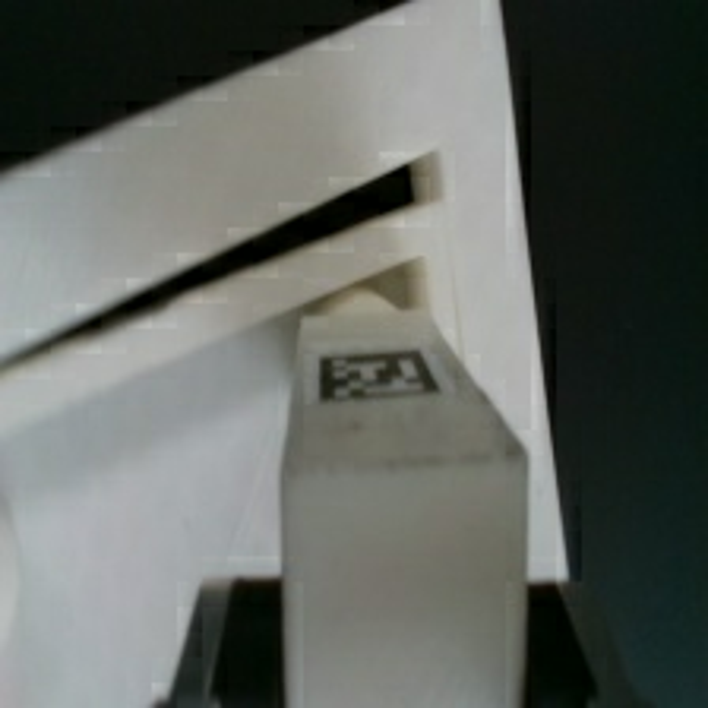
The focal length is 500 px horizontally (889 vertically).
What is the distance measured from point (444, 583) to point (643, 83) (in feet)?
0.46

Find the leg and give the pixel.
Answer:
(396, 475)

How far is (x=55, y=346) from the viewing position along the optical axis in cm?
11.3

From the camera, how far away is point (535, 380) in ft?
0.43

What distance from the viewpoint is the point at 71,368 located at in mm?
111

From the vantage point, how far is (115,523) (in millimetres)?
142

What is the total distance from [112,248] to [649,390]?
16.2cm

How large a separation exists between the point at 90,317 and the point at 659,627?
18.6cm

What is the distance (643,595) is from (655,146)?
0.280 feet

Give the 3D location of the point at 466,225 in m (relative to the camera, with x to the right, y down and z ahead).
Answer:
(0.027, -0.017, 0.125)

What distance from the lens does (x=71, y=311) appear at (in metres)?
0.11

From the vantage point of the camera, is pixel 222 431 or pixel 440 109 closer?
pixel 440 109

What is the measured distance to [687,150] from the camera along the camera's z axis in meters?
0.16

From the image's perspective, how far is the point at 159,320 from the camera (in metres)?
0.11

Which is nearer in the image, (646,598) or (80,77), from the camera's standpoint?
(80,77)

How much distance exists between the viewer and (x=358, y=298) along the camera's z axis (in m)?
0.13

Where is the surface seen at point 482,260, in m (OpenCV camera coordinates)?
(0.031, -0.013, 0.126)

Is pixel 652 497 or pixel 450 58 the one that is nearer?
pixel 450 58
